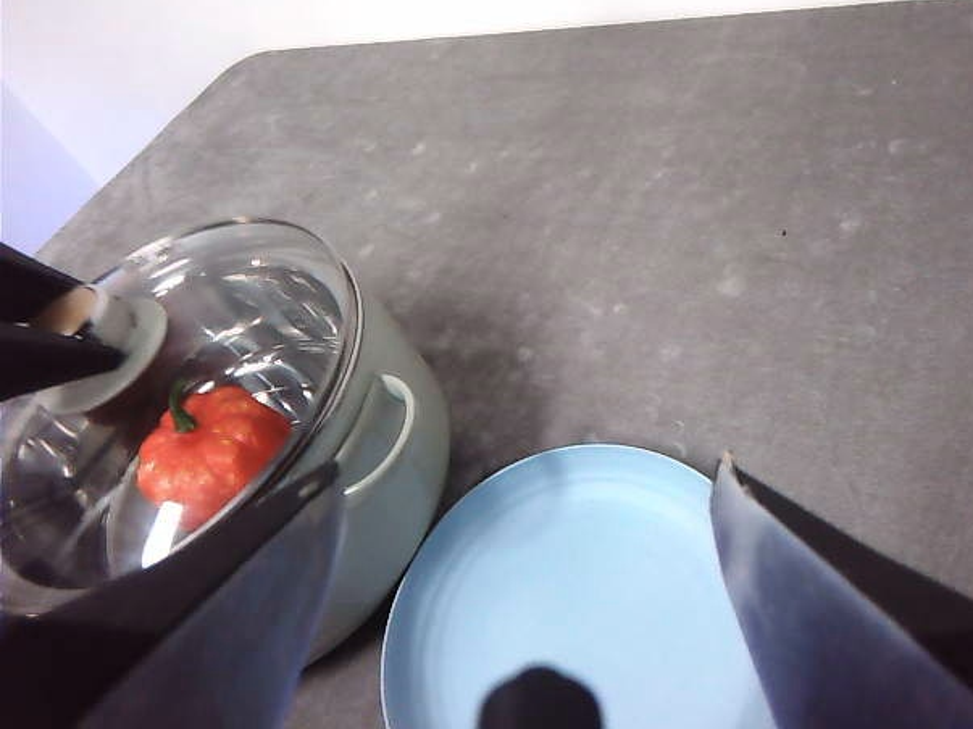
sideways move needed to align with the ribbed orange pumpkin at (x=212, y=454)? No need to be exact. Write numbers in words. Left sixteen centimetres
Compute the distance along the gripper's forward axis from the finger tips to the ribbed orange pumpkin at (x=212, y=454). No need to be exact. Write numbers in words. Twenty-two centimetres
